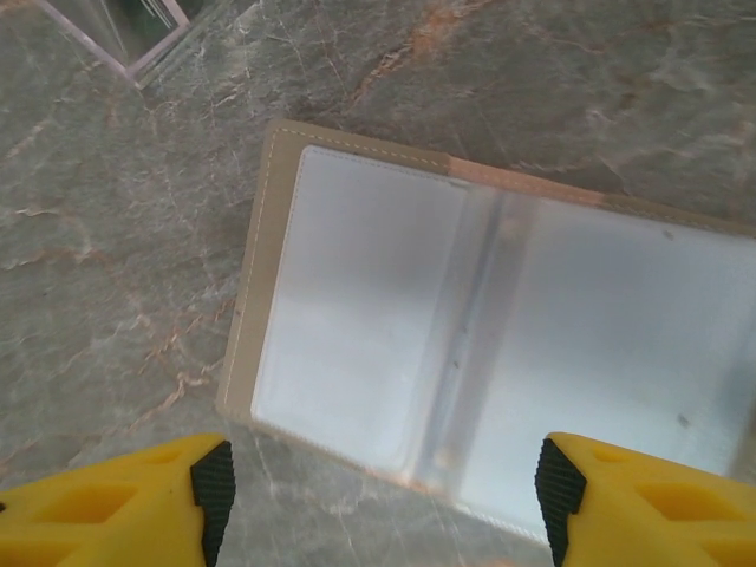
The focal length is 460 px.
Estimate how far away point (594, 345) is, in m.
0.12
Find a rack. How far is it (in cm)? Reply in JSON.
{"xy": [130, 36], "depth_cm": 15.4}
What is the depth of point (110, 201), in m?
0.18
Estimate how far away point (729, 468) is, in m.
0.12
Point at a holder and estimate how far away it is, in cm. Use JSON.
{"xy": [473, 343], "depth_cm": 13.1}
